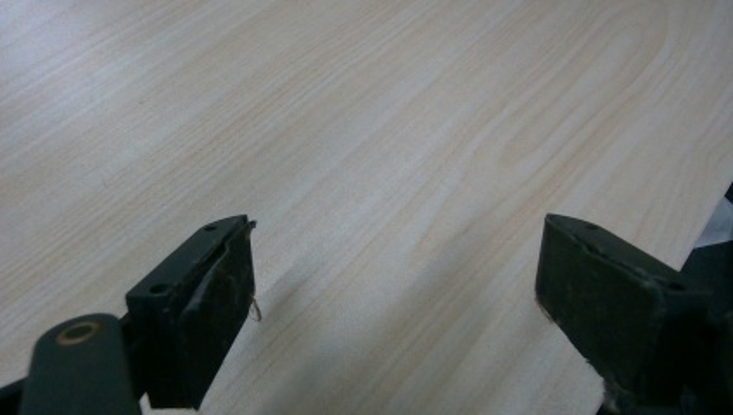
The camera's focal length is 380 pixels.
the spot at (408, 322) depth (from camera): 11.7 cm
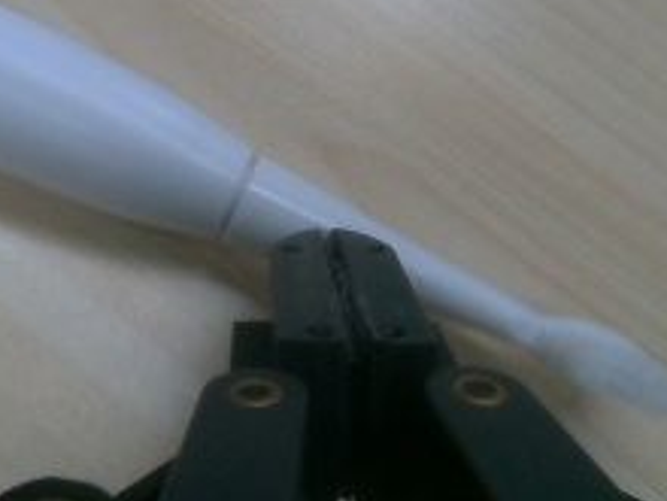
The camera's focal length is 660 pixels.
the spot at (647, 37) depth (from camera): 18.8 cm
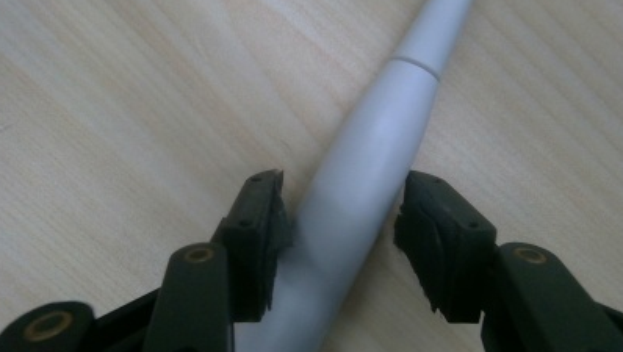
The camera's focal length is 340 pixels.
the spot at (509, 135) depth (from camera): 12.1 cm
